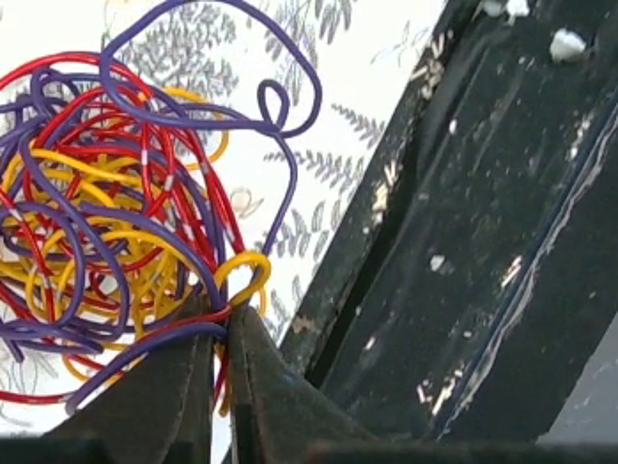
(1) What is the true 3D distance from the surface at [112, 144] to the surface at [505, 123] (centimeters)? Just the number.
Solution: 16.5
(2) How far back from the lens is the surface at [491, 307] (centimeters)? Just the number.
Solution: 29.0
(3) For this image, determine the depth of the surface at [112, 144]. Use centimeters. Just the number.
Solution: 15.0
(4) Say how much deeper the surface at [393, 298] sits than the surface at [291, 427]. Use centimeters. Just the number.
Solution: 19.3
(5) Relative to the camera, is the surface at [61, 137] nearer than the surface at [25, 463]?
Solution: no
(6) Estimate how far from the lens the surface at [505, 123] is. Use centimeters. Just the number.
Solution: 26.6
